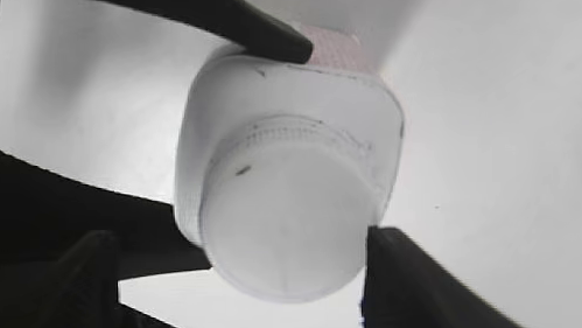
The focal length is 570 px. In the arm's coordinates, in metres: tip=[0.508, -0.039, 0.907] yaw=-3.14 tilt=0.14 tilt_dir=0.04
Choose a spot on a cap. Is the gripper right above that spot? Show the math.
Cap: pixel (286, 227)
Spot straight below the gripper: (242, 269)
Offset right in the image ≈ 0.009 m
Offset up in the image ≈ 0.010 m
Image right, in the arm's axes = (cos(yaw), sin(yaw)) = (cos(-3.14), sin(-3.14)) = (-1.000, -0.002)
Image up, in the arm's axes = (-sin(yaw), cos(yaw)) = (0.002, -1.000)
Move = offset right · image right + offset up · image up = 0.009 · (-1.000, -0.002) + 0.010 · (0.002, -1.000) = (-0.009, -0.010) m
Target = tip + move = (0.508, -0.039) + (-0.009, -0.010) = (0.499, -0.049) m
Length of the move = √((-0.009)² + (-0.010)²) = 0.013 m
Lined up (within 0.02 m)? 0.013 < 0.02, so yes
